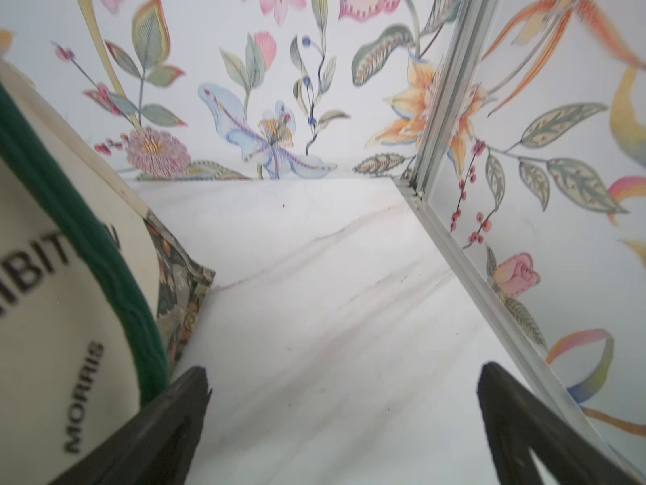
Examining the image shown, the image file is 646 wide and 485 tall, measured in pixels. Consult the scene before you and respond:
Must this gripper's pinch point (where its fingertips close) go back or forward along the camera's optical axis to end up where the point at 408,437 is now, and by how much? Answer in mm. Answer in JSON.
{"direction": "forward", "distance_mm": 114}

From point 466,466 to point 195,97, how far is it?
1.623 feet

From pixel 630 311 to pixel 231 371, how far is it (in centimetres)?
35.9

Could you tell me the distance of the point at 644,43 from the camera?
209 millimetres

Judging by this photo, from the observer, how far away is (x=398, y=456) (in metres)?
0.202

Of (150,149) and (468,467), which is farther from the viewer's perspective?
(150,149)

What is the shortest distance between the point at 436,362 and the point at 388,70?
1.281 feet

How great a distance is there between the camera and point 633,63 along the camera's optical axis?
21.7 centimetres

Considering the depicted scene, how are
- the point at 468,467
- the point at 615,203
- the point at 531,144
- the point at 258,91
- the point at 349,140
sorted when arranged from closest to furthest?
the point at 468,467 → the point at 615,203 → the point at 531,144 → the point at 258,91 → the point at 349,140

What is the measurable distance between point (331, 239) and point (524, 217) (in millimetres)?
250

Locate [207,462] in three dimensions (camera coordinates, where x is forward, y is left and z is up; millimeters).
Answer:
(195, 78, -140)

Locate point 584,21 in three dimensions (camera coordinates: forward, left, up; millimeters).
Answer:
(251, -265, 209)

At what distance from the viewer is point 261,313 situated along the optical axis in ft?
0.919

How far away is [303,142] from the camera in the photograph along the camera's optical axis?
46.1 centimetres

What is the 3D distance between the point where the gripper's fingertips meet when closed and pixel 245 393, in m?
0.161

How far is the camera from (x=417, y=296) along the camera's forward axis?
0.308 m

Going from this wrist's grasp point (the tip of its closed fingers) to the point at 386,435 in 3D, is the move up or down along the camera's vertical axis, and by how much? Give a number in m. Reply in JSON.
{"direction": "down", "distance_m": 0.091}

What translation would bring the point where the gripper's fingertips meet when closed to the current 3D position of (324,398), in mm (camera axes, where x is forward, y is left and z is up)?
(130, 4, -72)

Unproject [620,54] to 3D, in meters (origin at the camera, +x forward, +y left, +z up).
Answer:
(0.225, -0.272, 0.159)

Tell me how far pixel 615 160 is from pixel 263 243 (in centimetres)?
37.4

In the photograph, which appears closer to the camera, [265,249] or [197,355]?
[197,355]

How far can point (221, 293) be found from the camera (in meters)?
0.294

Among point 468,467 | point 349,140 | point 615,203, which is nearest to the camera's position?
point 468,467

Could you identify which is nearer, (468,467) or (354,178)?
(468,467)

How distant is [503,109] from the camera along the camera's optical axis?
35.1cm

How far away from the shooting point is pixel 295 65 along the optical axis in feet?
1.280

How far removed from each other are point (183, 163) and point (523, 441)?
499mm
